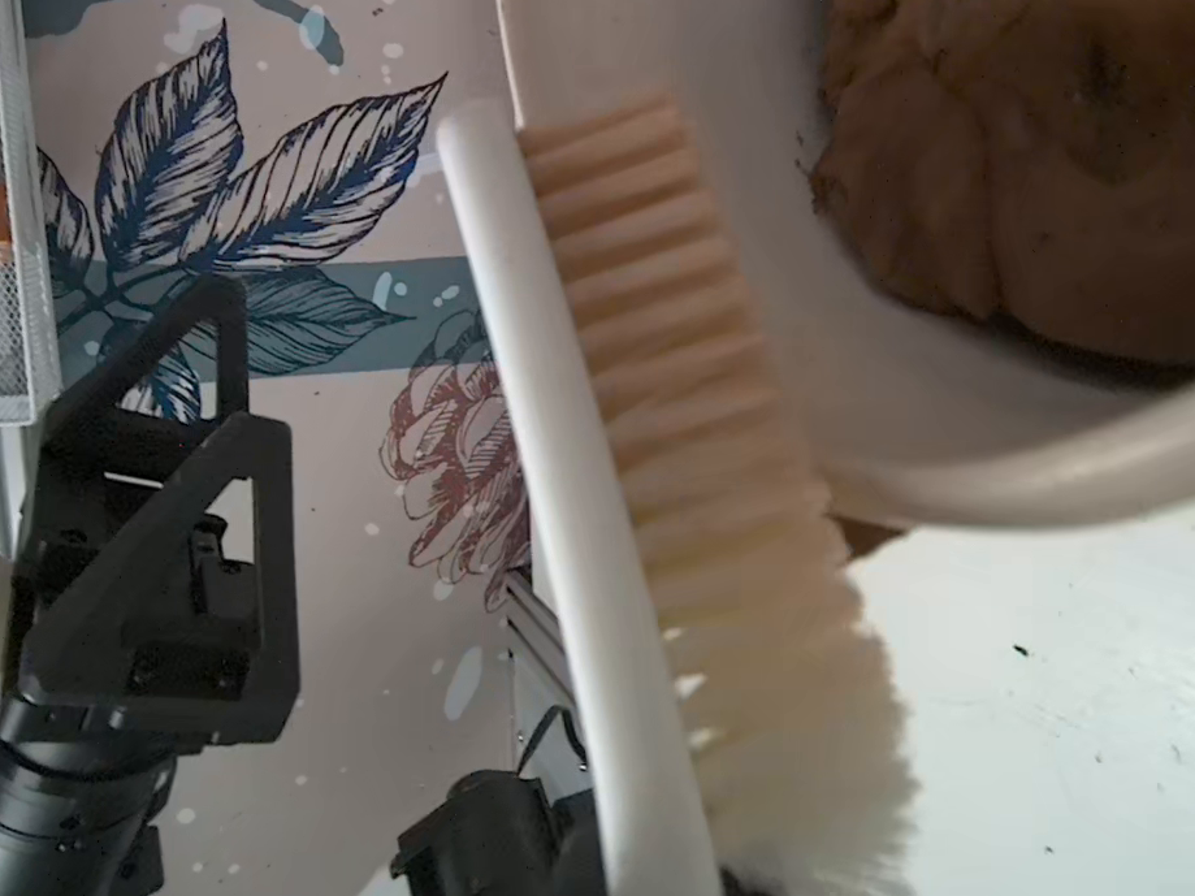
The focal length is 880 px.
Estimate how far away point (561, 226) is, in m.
0.101
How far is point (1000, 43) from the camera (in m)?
0.148
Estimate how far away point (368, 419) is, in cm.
73.9
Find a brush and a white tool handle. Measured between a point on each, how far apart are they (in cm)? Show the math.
Brush: at (783, 791), depth ≈ 8.5 cm
White tool handle: at (662, 866), depth ≈ 7.5 cm
Gap across the image ≈ 1.2 cm
Depth gap = 8.5 - 7.5 = 1.0 cm
Distance = √(gap across the image² + depth gap²) = √(1.2² + 1.0²) = 1.6 cm
